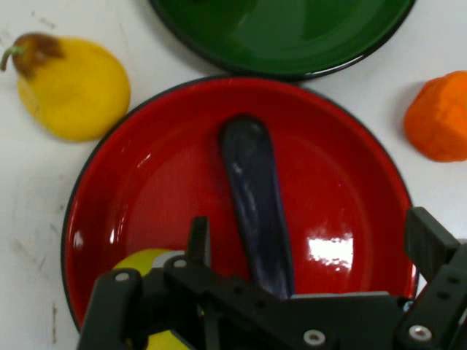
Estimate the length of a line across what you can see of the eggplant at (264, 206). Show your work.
True span ≈ 3.1 cm
Edge pixels: (236, 213), (281, 202)
Span in pixels = √((281 - 236)² + (213 - 202)²) = 46 px
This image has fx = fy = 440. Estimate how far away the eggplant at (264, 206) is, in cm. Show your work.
Distance = focal length × true span / span in pixels = 440 × 3.1 / 46 = 29.7 cm
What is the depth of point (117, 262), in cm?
31.5
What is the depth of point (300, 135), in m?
0.326
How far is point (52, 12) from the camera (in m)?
0.348
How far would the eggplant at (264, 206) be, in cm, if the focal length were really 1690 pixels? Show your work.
Distance = focal length × true span / span in pixels = 1690 × 3.1 / 46 = 113.9 cm
